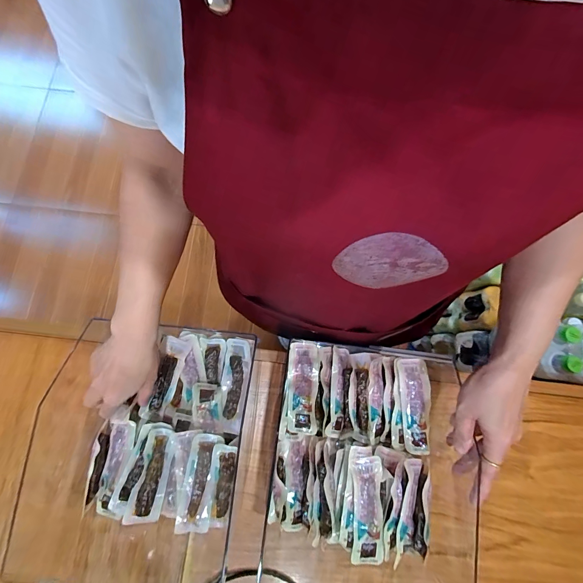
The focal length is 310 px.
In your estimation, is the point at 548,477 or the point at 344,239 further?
the point at 548,477

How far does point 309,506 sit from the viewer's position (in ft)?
1.306

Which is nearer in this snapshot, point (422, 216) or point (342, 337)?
point (422, 216)

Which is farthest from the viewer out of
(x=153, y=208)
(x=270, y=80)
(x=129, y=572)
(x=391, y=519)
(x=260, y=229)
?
(x=129, y=572)

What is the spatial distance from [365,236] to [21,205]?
1.675 metres

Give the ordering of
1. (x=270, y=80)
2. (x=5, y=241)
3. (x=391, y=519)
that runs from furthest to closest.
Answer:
1. (x=5, y=241)
2. (x=391, y=519)
3. (x=270, y=80)

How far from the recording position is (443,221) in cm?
18.2

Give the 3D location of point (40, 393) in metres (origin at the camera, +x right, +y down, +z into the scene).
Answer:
(-0.386, 0.157, 0.481)

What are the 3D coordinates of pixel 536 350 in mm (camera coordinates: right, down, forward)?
(238, 57, 304)

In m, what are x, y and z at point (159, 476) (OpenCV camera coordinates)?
(-0.168, 0.235, 0.399)

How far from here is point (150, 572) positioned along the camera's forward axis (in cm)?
43.1

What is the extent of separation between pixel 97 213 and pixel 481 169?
1504 mm

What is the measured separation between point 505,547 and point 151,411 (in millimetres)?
553

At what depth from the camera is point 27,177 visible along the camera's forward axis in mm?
1341

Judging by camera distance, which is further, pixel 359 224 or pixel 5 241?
pixel 5 241

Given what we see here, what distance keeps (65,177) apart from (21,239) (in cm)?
31.7

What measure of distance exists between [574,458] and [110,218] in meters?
1.567

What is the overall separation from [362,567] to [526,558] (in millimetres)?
268

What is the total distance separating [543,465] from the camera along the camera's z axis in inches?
18.44

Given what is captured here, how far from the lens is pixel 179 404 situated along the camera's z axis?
1.467ft

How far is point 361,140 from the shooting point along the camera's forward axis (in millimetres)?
158

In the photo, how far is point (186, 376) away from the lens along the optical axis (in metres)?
0.440

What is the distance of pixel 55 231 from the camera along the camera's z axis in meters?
1.304
